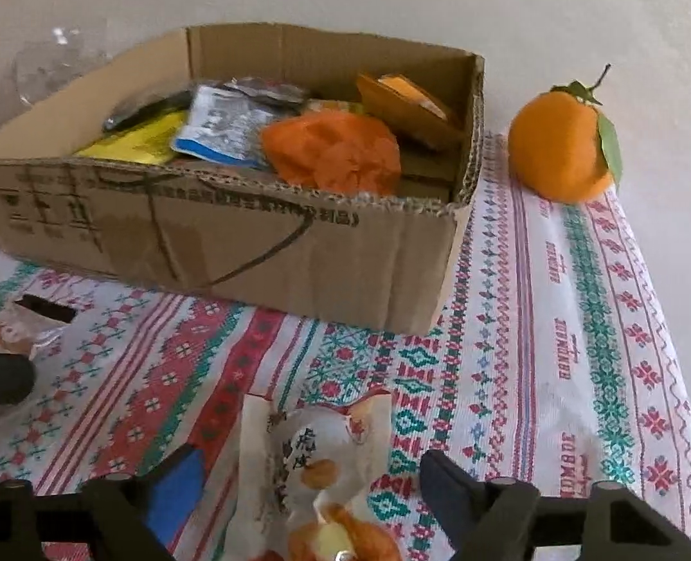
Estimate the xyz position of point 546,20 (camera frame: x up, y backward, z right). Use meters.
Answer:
(0.215, -0.323, 0.163)

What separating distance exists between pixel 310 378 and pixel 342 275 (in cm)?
4.4

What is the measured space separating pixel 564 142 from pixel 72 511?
328mm

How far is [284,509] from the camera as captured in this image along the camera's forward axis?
131 millimetres

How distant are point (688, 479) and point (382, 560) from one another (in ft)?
0.495

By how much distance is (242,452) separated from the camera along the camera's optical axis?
15.0 centimetres

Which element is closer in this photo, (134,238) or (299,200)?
(299,200)

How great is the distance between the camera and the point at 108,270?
0.216 m

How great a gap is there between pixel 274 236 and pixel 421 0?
11.19 inches

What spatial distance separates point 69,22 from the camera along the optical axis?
40.1cm

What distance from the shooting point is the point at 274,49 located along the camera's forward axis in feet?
1.213

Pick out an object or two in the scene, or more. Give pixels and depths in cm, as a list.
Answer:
- leaf (609, 148): 28.7 cm
- box (234, 245): 18.6 cm

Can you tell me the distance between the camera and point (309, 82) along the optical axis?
38.1 centimetres

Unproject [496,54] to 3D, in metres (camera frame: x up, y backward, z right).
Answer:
(0.190, -0.353, 0.126)

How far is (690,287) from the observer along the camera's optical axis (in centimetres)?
42.0

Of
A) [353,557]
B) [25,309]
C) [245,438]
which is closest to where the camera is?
[353,557]

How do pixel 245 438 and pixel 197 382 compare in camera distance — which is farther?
pixel 197 382

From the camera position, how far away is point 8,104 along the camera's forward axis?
0.479 meters
